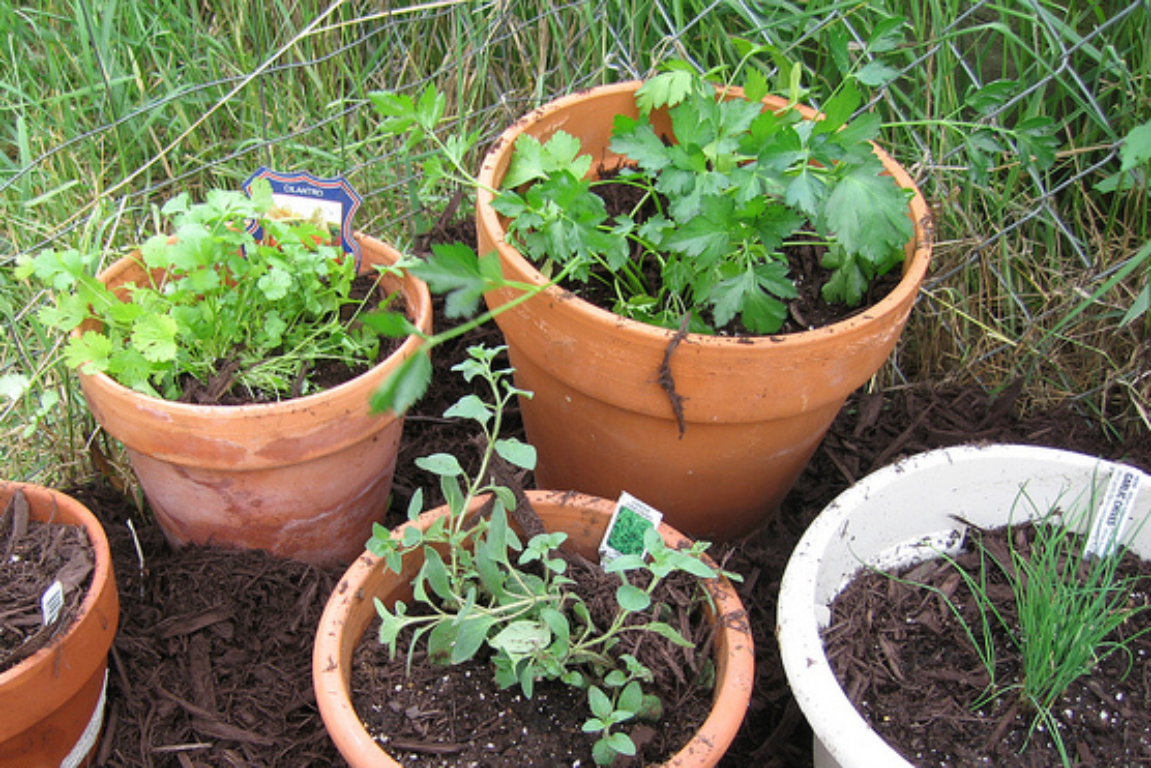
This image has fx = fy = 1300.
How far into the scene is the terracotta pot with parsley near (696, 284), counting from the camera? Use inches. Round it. 33
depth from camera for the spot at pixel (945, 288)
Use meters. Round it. 1.09
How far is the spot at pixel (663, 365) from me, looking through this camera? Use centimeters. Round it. 82
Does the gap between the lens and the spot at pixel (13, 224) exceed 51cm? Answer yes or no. Yes.
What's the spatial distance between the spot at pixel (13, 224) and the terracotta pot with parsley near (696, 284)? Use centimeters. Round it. 66
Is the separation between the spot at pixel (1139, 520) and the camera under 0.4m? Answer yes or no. No.
